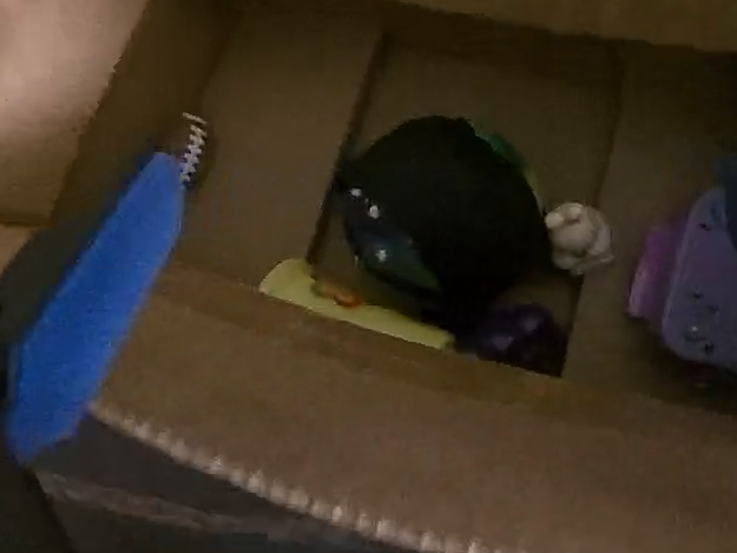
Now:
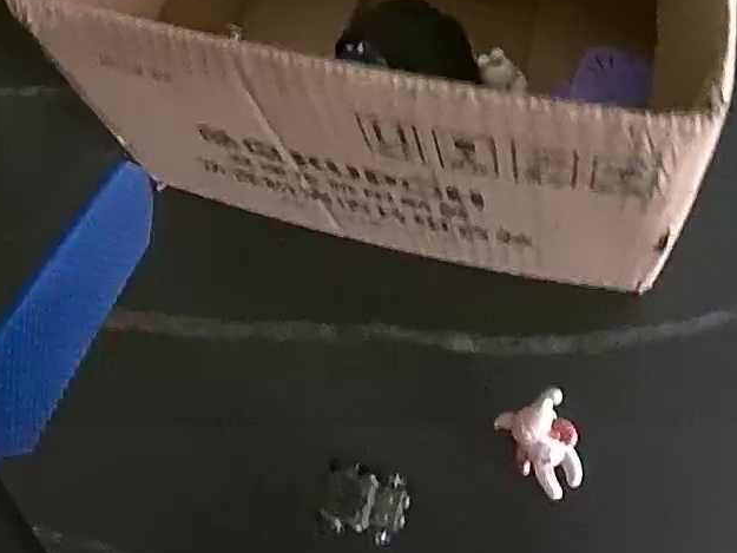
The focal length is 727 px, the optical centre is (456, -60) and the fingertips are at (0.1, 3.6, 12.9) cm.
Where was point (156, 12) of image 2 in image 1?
[71, 147]
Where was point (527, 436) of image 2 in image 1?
out of view
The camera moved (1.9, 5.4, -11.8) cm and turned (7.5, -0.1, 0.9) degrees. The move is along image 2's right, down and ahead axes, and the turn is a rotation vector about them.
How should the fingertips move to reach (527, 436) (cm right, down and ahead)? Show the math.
Match in image 1: out of view, so can't triangulate
Estimated depth ~ 21.7 cm
Right of the camera ~ 2.6 cm
Down from the camera ~ 17.9 cm
From the fingertips = (right, down, depth) - fingertips = (2.6, 17.9, 21.7) - (0.1, 3.6, 12.9) = (2.5, 14.3, 8.8) cm
Between the fingers? no
